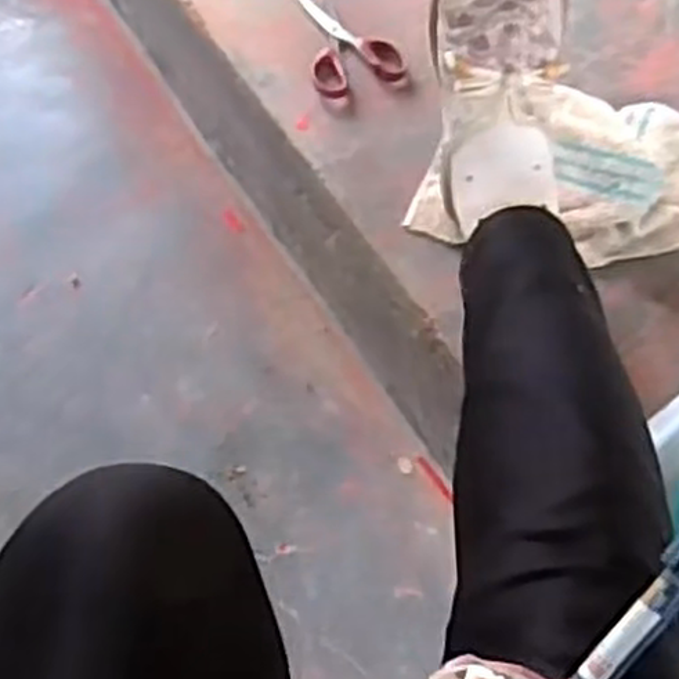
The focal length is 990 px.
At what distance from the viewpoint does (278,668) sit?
493 millimetres

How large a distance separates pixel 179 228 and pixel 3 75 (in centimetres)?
32.5

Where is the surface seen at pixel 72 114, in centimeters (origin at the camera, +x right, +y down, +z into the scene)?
(-31.2, -26.2, 114.1)

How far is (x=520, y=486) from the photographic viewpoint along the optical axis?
602 millimetres

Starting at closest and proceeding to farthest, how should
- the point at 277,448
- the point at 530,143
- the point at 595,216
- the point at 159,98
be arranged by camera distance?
the point at 530,143
the point at 595,216
the point at 277,448
the point at 159,98

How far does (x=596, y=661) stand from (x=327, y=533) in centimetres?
57.5

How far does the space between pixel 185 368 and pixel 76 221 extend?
0.719ft

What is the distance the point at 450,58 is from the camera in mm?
716

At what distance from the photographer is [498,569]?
0.562 meters

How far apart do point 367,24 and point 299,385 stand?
0.350m

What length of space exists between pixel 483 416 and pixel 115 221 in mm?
555

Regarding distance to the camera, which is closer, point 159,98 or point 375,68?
point 375,68

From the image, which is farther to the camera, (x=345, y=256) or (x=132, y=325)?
(x=132, y=325)

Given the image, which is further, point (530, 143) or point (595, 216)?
point (595, 216)

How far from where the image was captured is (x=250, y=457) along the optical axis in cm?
92.3

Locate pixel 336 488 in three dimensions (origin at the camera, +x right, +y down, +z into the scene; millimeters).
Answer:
(-4, 138, 918)

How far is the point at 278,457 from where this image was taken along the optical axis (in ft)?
3.042

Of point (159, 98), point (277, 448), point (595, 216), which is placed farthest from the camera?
point (159, 98)

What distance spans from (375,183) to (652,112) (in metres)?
0.239

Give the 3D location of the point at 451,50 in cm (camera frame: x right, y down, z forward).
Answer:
(7.5, -20.0, 71.5)

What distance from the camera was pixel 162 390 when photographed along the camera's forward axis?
0.953 metres

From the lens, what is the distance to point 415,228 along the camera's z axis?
84.6 centimetres

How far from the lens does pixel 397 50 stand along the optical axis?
3.109ft
